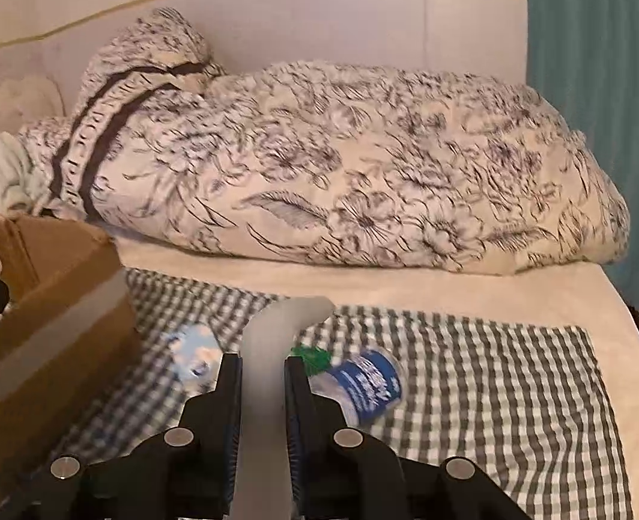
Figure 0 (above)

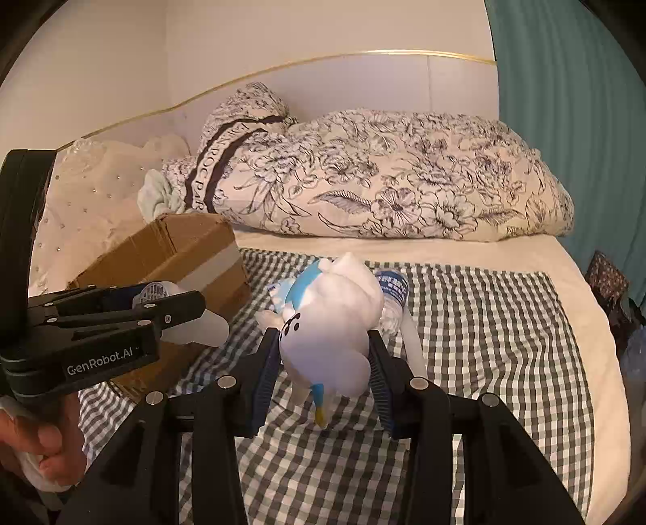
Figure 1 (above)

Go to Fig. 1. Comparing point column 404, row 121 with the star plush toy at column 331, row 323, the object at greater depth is point column 404, row 121.
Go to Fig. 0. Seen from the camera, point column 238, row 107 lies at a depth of 23.2 in.
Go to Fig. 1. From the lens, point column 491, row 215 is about 17.3 in away.
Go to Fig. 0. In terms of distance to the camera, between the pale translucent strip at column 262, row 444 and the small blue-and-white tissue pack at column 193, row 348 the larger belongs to the small blue-and-white tissue pack.
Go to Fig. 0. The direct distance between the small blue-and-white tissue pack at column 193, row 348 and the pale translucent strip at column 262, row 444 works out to 11.6 in.
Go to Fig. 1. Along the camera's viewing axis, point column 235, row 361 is 12.3 in out.
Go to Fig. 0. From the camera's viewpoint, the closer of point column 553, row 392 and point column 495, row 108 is point column 553, row 392.
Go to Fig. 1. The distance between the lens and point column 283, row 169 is 21.6 in.
